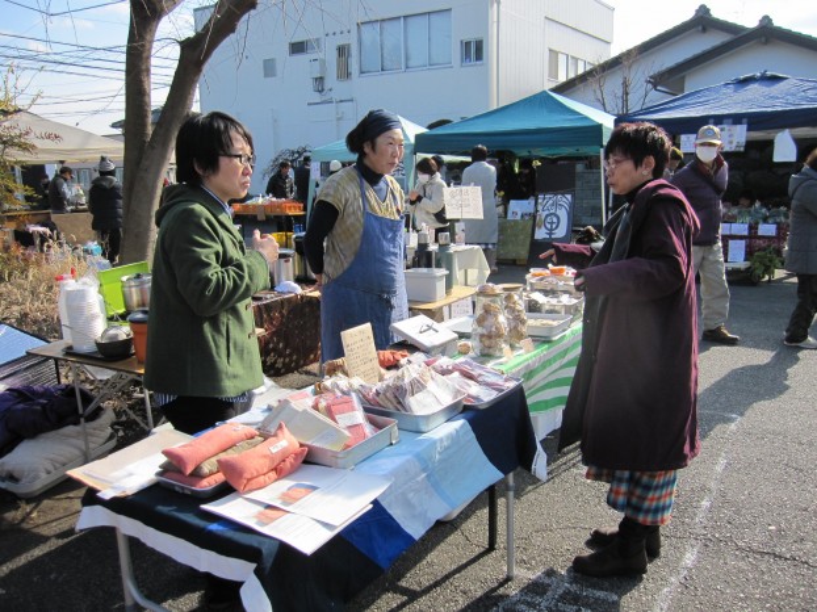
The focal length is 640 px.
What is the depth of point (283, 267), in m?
4.887
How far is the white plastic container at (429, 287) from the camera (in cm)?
411.7
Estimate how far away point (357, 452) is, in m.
1.706
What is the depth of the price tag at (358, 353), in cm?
224.0
